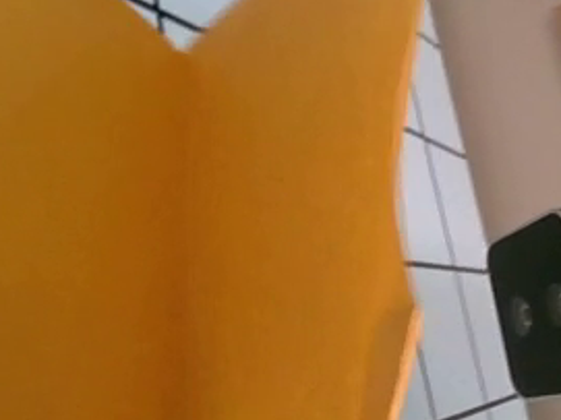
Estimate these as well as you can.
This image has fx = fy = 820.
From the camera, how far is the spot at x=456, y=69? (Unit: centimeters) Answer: 73.6
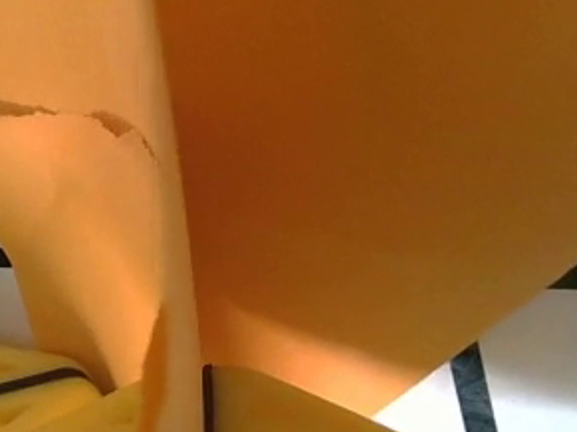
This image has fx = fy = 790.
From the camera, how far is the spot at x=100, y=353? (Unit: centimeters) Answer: 12.7
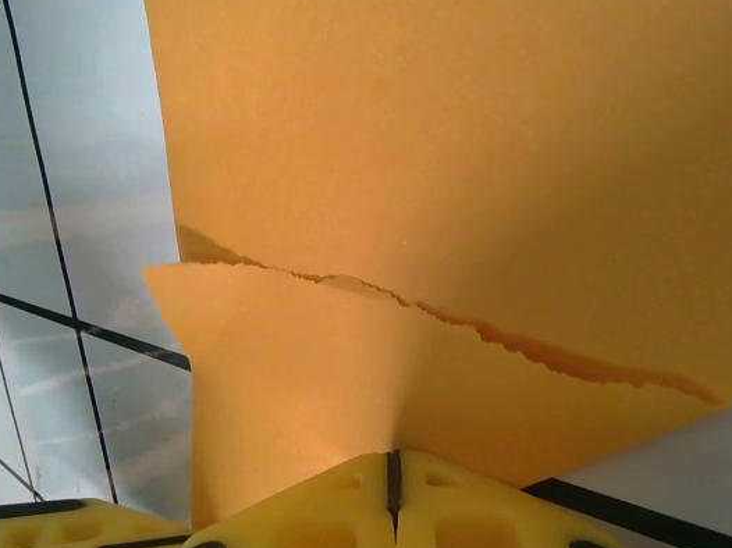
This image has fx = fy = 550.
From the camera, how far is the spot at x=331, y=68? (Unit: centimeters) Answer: 8.3
